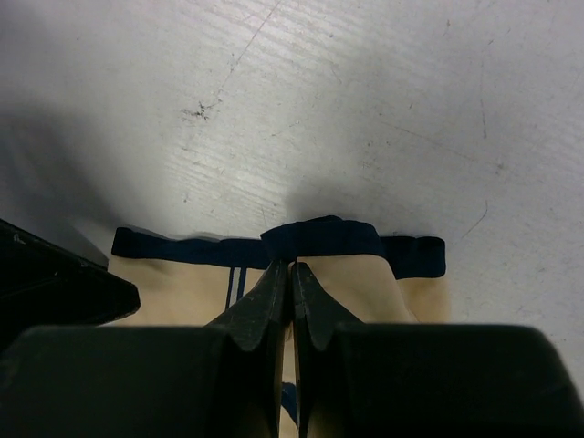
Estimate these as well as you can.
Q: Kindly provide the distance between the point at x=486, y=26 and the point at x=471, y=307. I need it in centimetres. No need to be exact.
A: 13 cm.
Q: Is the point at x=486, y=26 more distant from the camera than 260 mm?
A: No.
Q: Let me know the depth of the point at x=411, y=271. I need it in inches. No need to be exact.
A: 7 in.
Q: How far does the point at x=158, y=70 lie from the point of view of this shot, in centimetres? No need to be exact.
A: 17 cm.
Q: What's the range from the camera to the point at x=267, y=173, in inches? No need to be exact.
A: 7 in.
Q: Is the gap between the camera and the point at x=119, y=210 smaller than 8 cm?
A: No.
